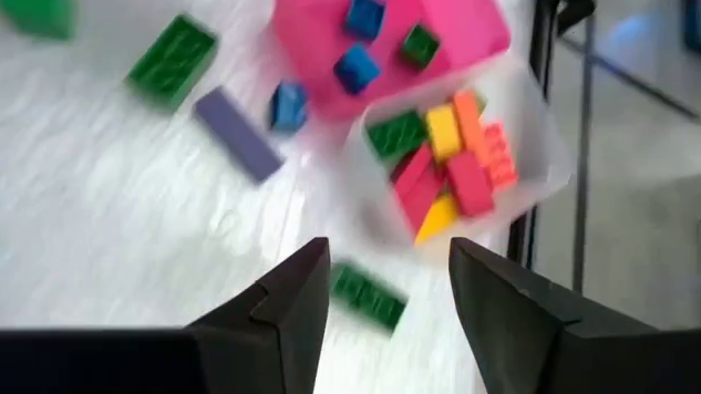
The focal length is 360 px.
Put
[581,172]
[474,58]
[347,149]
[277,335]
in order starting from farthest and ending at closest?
1. [581,172]
2. [474,58]
3. [347,149]
4. [277,335]

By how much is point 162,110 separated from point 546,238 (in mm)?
1712

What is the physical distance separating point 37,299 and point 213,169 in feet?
0.441

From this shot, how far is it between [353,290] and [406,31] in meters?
0.259

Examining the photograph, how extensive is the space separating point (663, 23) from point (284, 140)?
3026mm

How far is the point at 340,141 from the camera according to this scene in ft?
1.043

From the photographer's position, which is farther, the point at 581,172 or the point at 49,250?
the point at 581,172

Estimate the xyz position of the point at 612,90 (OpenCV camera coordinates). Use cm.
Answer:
(145.0, -59.0, 196.2)

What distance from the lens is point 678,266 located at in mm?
1967

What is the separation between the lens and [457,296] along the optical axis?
98 mm

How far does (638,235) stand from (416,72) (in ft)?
6.946

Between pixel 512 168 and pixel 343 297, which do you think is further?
pixel 512 168

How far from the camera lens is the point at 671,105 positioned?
85.12 inches

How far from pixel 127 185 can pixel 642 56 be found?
2796 mm

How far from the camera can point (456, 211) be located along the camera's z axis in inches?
13.06

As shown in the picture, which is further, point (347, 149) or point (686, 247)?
point (686, 247)

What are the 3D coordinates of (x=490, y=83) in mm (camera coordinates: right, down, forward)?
(140, -114, 359)

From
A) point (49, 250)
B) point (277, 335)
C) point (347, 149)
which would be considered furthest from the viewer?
point (347, 149)

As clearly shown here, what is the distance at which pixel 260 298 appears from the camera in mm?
68

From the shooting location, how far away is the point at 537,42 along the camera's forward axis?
1.399ft

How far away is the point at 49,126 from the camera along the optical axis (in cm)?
23.8

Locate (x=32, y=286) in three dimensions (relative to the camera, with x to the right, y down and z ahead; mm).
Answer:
(-198, 56, 223)

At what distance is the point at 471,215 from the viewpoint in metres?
0.319
